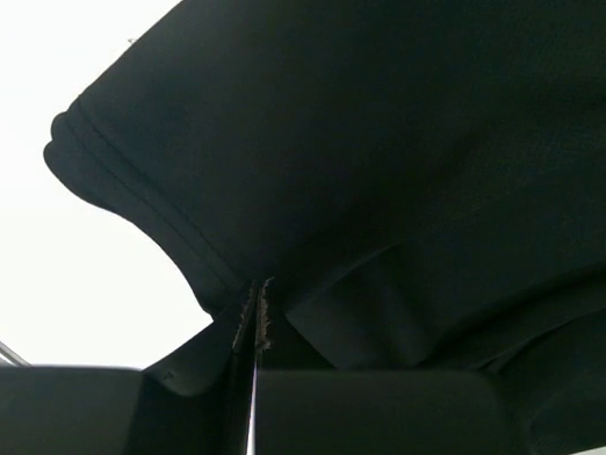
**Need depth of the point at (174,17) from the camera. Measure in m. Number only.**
0.12

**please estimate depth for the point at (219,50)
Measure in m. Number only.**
0.13

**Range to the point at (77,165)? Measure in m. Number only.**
0.15

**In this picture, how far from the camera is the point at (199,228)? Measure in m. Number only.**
0.16

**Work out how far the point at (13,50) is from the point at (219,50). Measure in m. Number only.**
0.07

